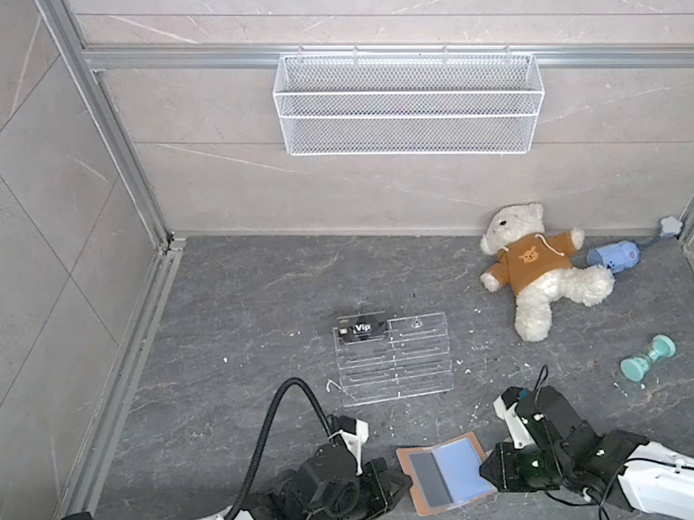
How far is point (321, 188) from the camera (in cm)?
118.0
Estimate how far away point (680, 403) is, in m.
0.97
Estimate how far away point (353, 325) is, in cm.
95.4
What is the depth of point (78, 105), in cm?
97.0
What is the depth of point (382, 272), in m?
1.17
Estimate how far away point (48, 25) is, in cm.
86.9
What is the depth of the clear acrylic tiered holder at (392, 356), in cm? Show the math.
Edge pixels: (389, 314), (396, 397)
Real size: about 15.1 cm
Size in pixels = sqrt((396 - 389)^2 + (397 - 314)^2) = 83 px
Focal length: about 550 px
Depth = focal length * real size / size in pixels = 550 * 15.1 / 83 = 100.1 cm
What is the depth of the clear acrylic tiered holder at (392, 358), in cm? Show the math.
Edge pixels: (336, 362), (449, 353)
Real size: about 20.5 cm
Size in pixels = sqrt((449 - 336)^2 + (362 - 353)^2) = 113 px
Depth = focal length * real size / size in pixels = 550 * 20.5 / 113 = 99.8 cm
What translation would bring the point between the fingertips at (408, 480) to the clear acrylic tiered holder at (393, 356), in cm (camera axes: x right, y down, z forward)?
-2.4, -16.9, 14.0
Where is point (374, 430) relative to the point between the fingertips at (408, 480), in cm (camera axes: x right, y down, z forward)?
-5.6, -4.7, 10.9
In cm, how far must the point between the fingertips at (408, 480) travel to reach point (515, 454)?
16.9
